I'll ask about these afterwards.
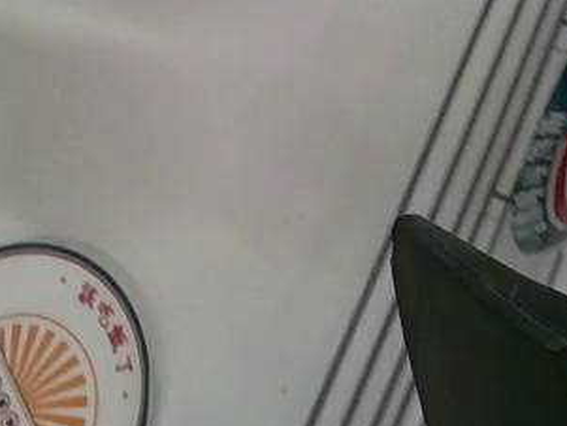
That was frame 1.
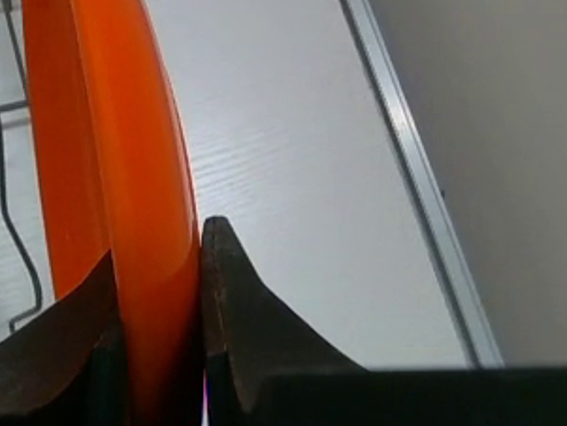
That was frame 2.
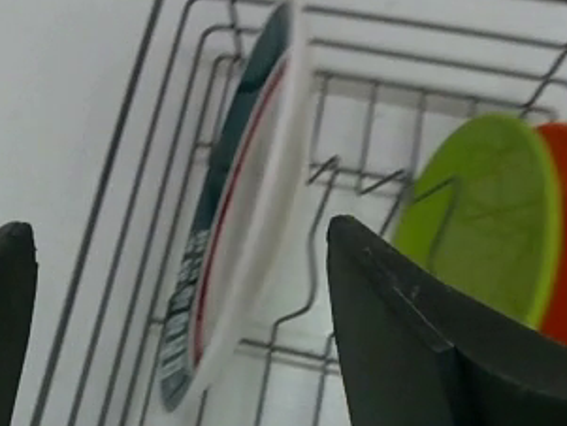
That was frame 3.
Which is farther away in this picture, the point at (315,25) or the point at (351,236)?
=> The point at (315,25)
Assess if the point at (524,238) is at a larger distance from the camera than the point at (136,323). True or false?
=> False
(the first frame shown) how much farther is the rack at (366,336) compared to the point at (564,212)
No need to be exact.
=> Roughly 3 in
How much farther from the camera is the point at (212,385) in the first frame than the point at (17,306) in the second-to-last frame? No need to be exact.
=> 3 in
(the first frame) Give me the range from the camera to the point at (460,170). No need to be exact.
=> Roughly 17 in
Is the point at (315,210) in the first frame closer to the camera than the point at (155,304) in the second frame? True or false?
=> False
